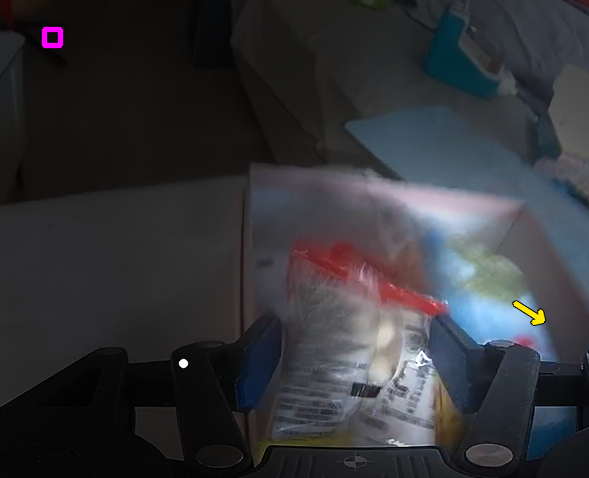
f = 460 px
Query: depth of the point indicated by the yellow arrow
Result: 26.7 centimeters
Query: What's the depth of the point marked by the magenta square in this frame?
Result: 174.1 centimeters
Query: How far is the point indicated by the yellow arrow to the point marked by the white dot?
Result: 25.6 centimeters
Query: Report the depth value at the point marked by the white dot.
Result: 9.4 centimeters
